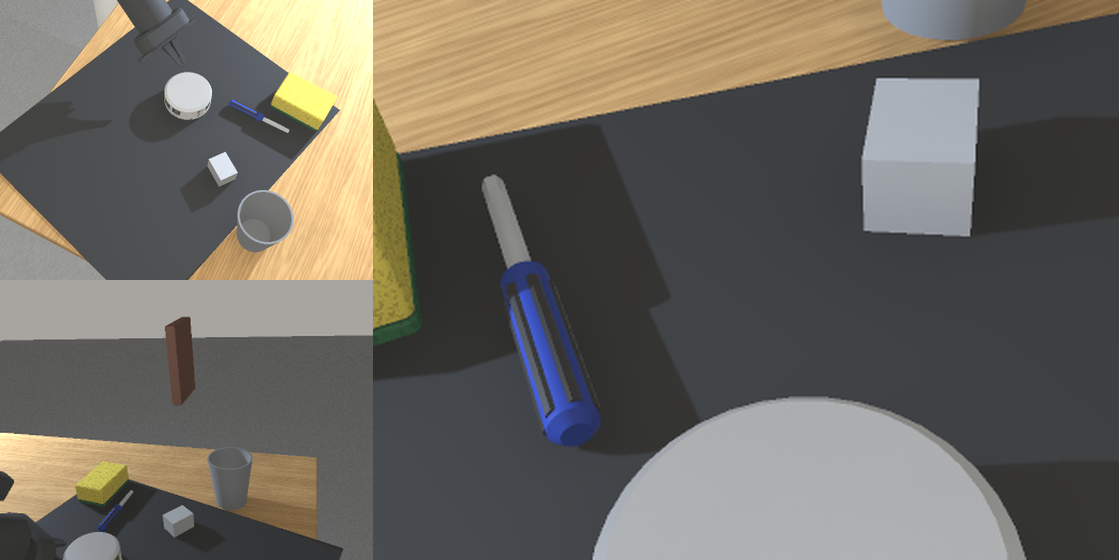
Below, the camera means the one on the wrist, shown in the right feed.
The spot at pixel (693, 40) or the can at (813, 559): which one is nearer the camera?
The can at (813, 559).
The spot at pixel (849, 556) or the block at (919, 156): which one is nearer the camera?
The spot at pixel (849, 556).
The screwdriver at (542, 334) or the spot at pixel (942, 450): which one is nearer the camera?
The spot at pixel (942, 450).
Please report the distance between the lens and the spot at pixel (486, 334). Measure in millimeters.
Approx. 283 mm.
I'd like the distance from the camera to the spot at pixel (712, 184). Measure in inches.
Approx. 12.7 in.
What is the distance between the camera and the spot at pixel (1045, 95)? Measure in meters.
Approx. 0.335 m.
